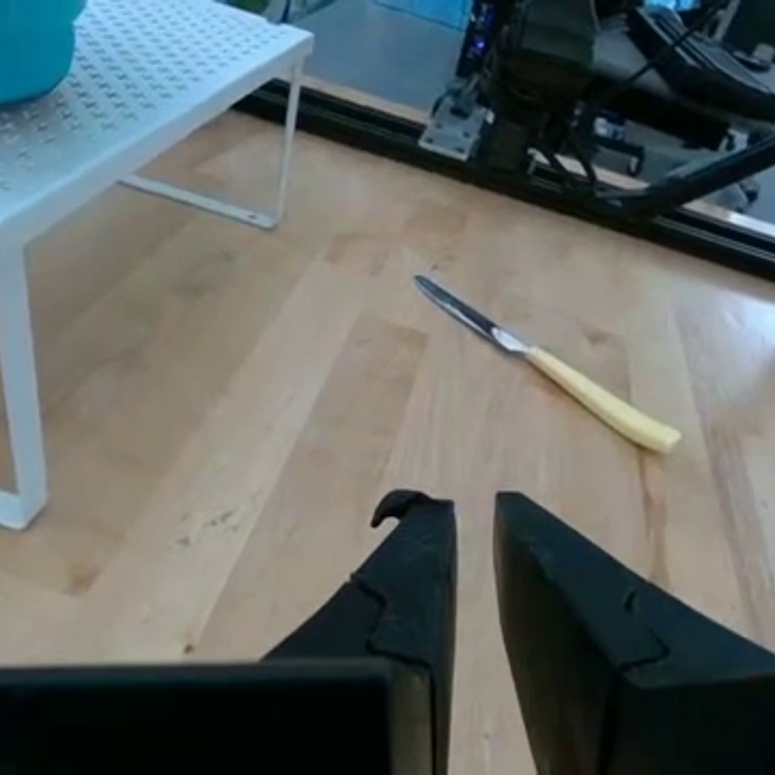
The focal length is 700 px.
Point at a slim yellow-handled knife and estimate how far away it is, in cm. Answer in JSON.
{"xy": [640, 429], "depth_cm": 41.6}
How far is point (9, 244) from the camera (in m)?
0.20
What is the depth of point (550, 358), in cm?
45.3
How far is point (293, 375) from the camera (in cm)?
39.2
